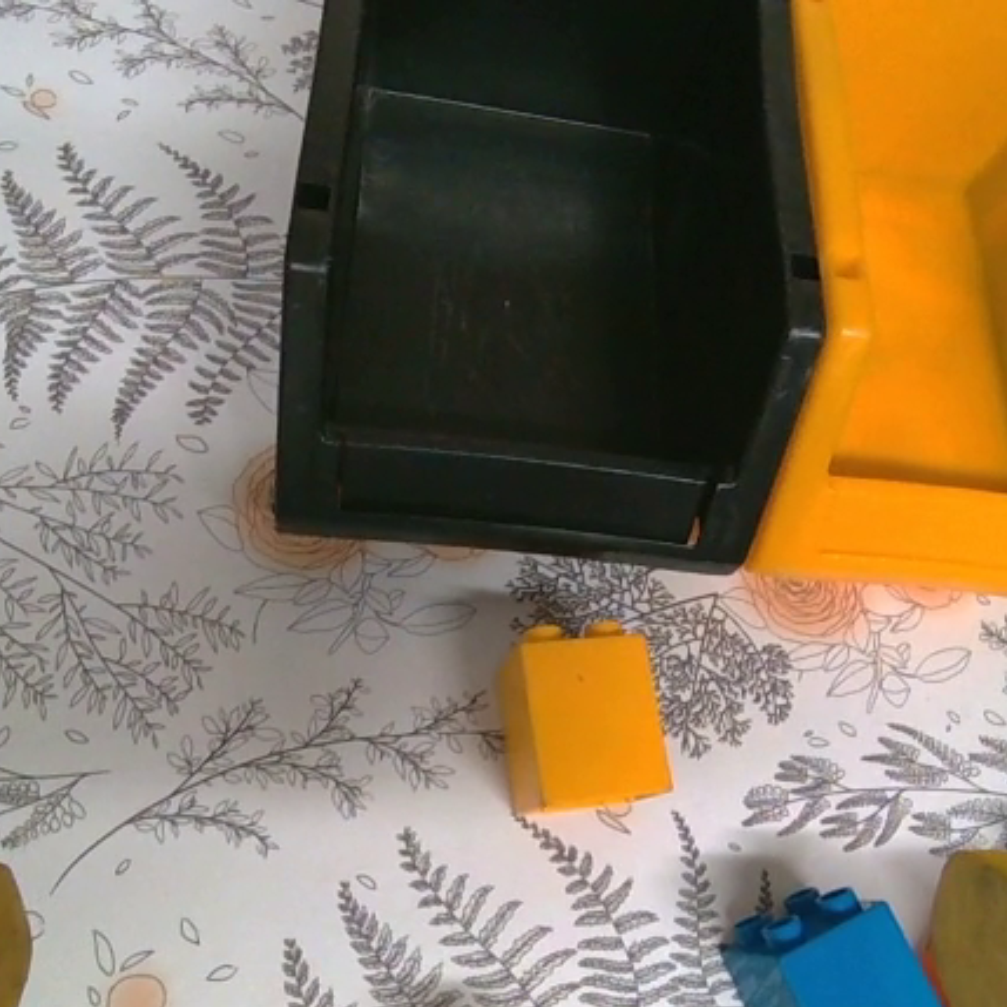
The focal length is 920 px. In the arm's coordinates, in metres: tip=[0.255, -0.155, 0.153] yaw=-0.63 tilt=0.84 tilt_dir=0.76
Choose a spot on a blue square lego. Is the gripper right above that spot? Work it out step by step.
Blue square lego: pixel (836, 991)
Spot straight below the gripper: (367, 909)
Offset right in the image ≈ 0.102 m
Offset up in the image ≈ -0.020 m
Image right, in the arm's axes = (cos(yaw), sin(yaw)) = (cos(-0.63), sin(-0.63)) = (0.808, -0.589)
Image up, in the arm's axes = (-sin(yaw), cos(yaw)) = (0.589, 0.808)
Move = offset right * image right + offset up * image up = 0.102 * (0.808, -0.589) + (-0.020) * (0.589, 0.808) = (0.071, -0.076) m
New position = tip + move = (0.255, -0.155) + (0.071, -0.076) = (0.326, -0.231) m
Length of the move = sqrt(0.071^2 + (-0.076)^2) = 0.104 m
Lined up (within 0.02 m)? 0.104 >= 0.02, so no
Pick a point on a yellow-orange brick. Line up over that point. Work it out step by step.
Yellow-orange brick: pixel (585, 745)
Spot straight below the gripper: (367, 909)
Offset right in the image ≈ 0.048 m
Offset up in the image ≈ 0.035 m
Image right, in the arm's axes = (cos(yaw), sin(yaw)) = (cos(-0.63), sin(-0.63)) = (0.808, -0.589)
Image up, in the arm's axes = (-sin(yaw), cos(yaw)) = (0.589, 0.808)
Move = offset right * image right + offset up * image up = 0.048 * (0.808, -0.589) + 0.035 * (0.589, 0.808) = (0.059, 0.000) m
New position = tip + move = (0.255, -0.155) + (0.059, 0.000) = (0.314, -0.155) m
Length of the move = sqrt(0.059^2 + 0.000^2) = 0.059 m
Already lined up (within 0.02 m)? 0.059 >= 0.02, so no
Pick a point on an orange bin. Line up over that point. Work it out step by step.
Orange bin: pixel (998, 440)
Spot straight below the gripper: (367, 909)
Offset right in the image ≈ 0.201 m
Offset up in the image ≈ 0.139 m
Image right, in the arm's axes = (cos(yaw), sin(yaw)) = (cos(-0.63), sin(-0.63)) = (0.808, -0.589)
Image up, in the arm's axes = (-sin(yaw), cos(yaw)) = (0.589, 0.808)
Move = offset right * image right + offset up * image up = 0.201 * (0.808, -0.589) + 0.139 * (0.589, 0.808) = (0.244, -0.006) m
New position = tip + move = (0.255, -0.155) + (0.244, -0.006) = (0.499, -0.161) m
Length of the move = sqrt(0.244^2 + (-0.006)^2) = 0.244 m
Already lined up (within 0.02 m)? 0.244 >= 0.02, so no
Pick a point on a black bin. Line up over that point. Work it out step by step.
Black bin: pixel (555, 327)
Spot straight below the gripper: (367, 909)
Offset right in the image ≈ 0.053 m
Offset up in the image ≈ 0.168 m
Image right, in the arm's axes = (cos(yaw), sin(yaw)) = (cos(-0.63), sin(-0.63)) = (0.808, -0.589)
Image up, in the arm's axes = (-sin(yaw), cos(yaw)) = (0.589, 0.808)
Move = offset right * image right + offset up * image up = 0.053 * (0.808, -0.589) + 0.168 * (0.589, 0.808) = (0.142, 0.105) m
New position = tip + move = (0.255, -0.155) + (0.142, 0.105) = (0.397, -0.050) m
Length of the move = sqrt(0.142^2 + 0.105^2) = 0.177 m
Already lined up (within 0.02 m)? 0.177 >= 0.02, so no
